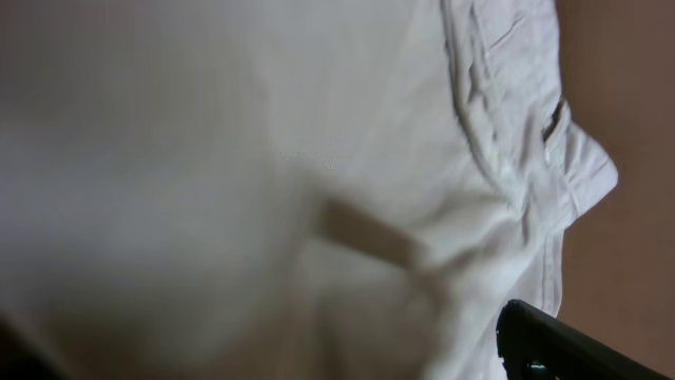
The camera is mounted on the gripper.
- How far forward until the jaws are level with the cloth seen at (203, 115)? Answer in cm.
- 3.3 centimeters ahead.
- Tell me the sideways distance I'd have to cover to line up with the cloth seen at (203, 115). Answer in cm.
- Probably 4.0 centimeters left.
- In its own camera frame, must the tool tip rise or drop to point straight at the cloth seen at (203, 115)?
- Up from the camera's view.
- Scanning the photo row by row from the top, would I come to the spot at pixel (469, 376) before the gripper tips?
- No.
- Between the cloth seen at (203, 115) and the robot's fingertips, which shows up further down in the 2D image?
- The robot's fingertips are further down in the 2D image.
